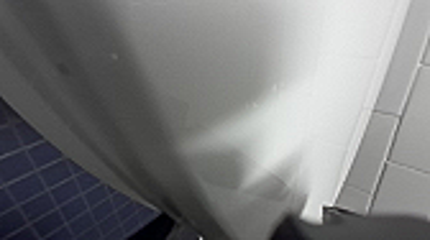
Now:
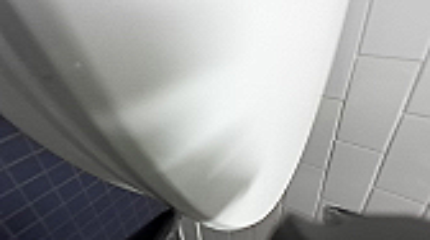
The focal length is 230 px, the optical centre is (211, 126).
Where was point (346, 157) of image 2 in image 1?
[400, 181]
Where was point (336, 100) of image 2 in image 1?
[391, 116]
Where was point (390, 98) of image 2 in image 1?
out of view
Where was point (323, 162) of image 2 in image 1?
[370, 185]
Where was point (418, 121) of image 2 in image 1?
out of view
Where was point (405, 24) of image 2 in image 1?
out of view
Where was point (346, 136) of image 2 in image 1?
[401, 157]
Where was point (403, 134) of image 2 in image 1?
out of view
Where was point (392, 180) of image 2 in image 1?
out of view
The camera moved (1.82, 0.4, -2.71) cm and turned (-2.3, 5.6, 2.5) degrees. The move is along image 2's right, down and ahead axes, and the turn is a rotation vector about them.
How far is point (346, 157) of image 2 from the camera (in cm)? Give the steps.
In image 1: (400, 181)
Lens distortion: small
Corrected for the turn = (400, 181) rotated by (2.3, -5.6, -2.5) degrees = (366, 161)
Disparity in x = 366 - 346 = 20 px
Pixels from centre = 366 - 211 = 155 px
Depth = (focal length · move right - pixels from centre · move ahead) / disparity = (230 · 1.82 - 155 · (-2.71)) / 20 = (418.6 - (-420.05)) / 20 = 838.65 / 20 = 41.9 cm
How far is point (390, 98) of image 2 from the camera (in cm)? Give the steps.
In image 1: out of view, so can't triangulate
Depth ≈ 35.5 cm
